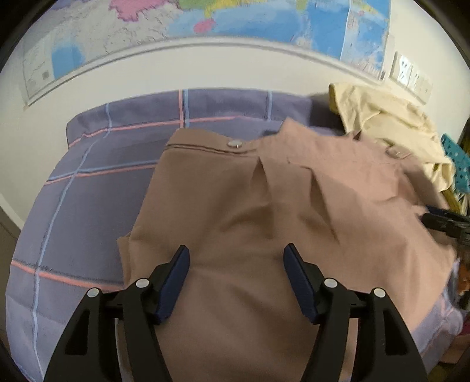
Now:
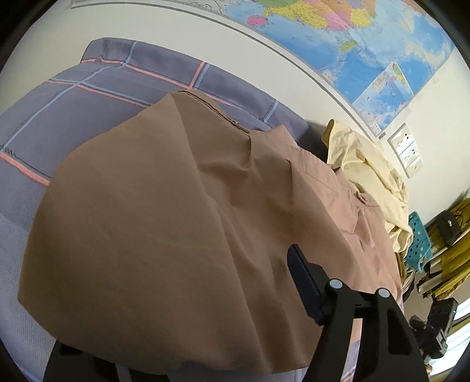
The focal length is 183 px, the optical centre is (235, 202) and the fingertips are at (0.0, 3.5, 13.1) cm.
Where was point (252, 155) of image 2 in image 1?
[269, 184]
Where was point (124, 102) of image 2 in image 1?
[129, 171]
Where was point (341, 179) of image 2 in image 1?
[367, 143]
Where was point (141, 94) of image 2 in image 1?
[140, 155]
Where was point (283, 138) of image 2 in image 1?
[294, 131]
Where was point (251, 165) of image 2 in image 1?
[272, 195]
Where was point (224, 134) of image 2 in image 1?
[233, 172]
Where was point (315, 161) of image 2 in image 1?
[334, 142]
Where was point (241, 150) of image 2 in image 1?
[256, 180]
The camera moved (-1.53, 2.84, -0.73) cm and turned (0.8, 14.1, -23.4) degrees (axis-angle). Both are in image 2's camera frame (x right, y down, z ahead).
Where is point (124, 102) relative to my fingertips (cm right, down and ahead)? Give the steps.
Same point in image 1: (129, 171)
Lens distortion: too large to triangulate
Depth: about 16.5 cm
Right of the camera: about -13.2 cm
Down from the camera: about -11.9 cm
Offset = (right, down, depth) - fingertips = (-13.2, -11.9, 16.5) - (0.0, 3.5, 13.1) = (-13.2, -15.4, 3.4) cm
Between the fingers? no
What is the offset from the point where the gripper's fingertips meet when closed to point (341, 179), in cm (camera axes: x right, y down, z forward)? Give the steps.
Same point in image 1: (367, 143)
Lens distortion: too large to triangulate
Depth: about 27.0 cm
Right of the camera: about 17.9 cm
Down from the camera: about -3.9 cm
Offset = (right, down, depth) - fingertips = (17.9, -3.9, 27.0) - (0.0, 3.5, 13.1) = (17.9, -7.4, 13.9) cm
Between the fingers? no
